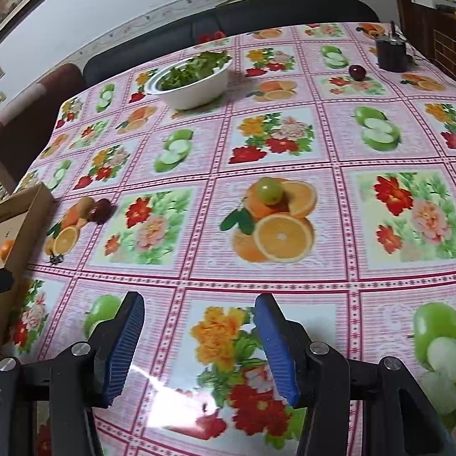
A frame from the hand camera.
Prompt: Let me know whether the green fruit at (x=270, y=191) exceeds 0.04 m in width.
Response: no

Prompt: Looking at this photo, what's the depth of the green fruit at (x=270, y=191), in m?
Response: 0.204 m

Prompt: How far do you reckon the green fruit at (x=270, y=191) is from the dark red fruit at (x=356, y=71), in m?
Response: 0.279 m

